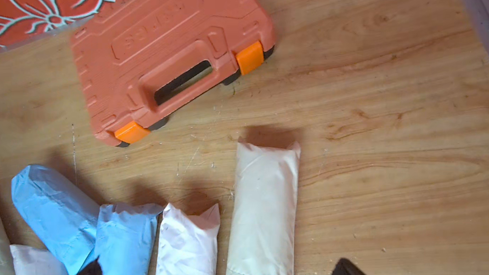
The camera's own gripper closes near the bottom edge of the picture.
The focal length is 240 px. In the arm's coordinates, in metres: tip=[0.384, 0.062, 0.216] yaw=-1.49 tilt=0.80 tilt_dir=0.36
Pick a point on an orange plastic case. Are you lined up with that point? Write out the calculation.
Orange plastic case: at (188, 20)
Spot straight below the gripper: (262, 239)
Gap right in the picture ≈ -0.086 m
Gap up in the picture ≈ 0.253 m
Picture right, in the arm's axes = (cos(yaw), sin(yaw)) = (cos(-1.49), sin(-1.49)) = (0.081, -0.997)
Picture up, in the arm's axes = (-sin(yaw), cos(yaw)) = (0.997, 0.081)
Move = gap right · picture right + gap up · picture up = -0.086 · (0.081, -0.997) + 0.253 · (0.997, 0.081) = (0.245, 0.106) m
New position = tip + move = (0.384, 0.062) + (0.245, 0.106) = (0.629, 0.168) m
Length of the move = √(0.245² + 0.106²) = 0.267 m
Lined up (within 0.02 m)? 0.267 ≥ 0.02, so no
